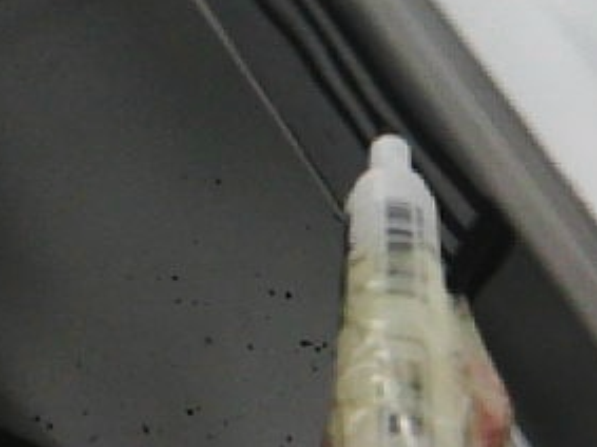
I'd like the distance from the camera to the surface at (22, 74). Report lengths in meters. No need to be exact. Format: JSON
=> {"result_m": 1.19}
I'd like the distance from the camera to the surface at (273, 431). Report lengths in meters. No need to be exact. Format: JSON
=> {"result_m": 1.07}
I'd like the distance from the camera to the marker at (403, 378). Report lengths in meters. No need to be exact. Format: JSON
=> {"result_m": 0.12}
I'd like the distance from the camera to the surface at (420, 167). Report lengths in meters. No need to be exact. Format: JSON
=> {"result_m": 0.44}
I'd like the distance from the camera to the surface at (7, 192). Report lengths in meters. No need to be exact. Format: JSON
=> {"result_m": 1.16}
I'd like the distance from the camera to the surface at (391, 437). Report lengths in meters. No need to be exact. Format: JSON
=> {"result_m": 0.11}
